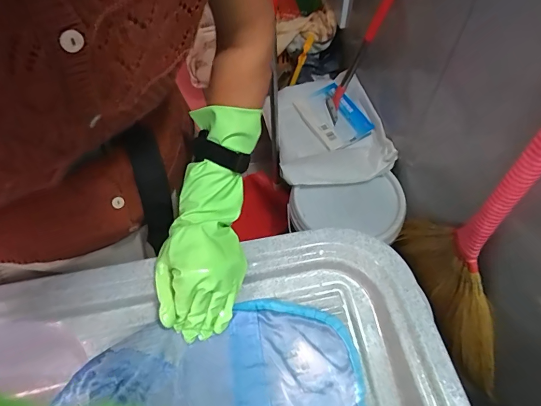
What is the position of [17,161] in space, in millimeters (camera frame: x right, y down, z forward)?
(-151, -25, 223)

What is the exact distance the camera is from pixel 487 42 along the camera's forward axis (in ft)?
2.092

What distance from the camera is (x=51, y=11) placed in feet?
0.587

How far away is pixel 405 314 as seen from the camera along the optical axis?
0.393 metres

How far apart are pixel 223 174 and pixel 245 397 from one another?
0.783ft

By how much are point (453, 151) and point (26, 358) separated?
851 millimetres

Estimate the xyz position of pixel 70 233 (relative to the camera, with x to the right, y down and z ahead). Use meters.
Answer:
(-0.206, 0.032, 0.381)

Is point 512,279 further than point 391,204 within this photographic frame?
No

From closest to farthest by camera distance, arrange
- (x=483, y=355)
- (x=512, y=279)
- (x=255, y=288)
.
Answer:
(x=255, y=288), (x=512, y=279), (x=483, y=355)

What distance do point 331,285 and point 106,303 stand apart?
26.0 centimetres

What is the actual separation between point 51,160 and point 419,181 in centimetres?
89.1

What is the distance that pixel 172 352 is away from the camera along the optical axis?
0.409 metres

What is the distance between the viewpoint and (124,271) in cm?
41.6

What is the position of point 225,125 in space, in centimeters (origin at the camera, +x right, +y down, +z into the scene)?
(-4.7, -8.1, 38.8)

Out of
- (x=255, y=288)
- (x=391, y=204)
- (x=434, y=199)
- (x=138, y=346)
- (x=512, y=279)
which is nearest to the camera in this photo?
(x=138, y=346)

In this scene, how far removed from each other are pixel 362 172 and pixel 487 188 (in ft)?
1.228

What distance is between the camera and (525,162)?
53.9 centimetres

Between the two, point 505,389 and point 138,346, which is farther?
point 505,389

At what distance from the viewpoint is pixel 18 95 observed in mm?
193

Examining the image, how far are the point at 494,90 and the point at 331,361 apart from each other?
544 mm

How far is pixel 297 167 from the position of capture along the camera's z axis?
3.290 feet

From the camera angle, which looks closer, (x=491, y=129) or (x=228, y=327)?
(x=228, y=327)

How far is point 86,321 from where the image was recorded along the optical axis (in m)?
0.421
